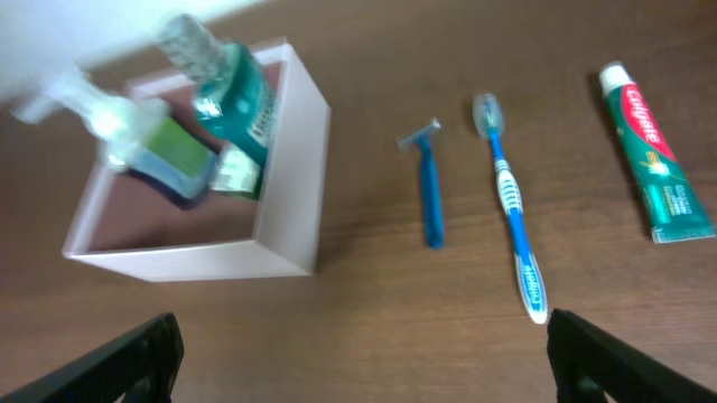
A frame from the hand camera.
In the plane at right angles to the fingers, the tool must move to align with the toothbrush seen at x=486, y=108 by 0.112 meters right and 0.014 meters up.
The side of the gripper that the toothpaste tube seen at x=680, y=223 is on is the right.
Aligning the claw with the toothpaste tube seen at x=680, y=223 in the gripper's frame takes 0.217 meters right and 0.043 meters down.
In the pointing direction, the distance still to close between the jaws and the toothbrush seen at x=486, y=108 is 0.248 meters.
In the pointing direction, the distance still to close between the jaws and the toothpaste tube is 0.143 meters.
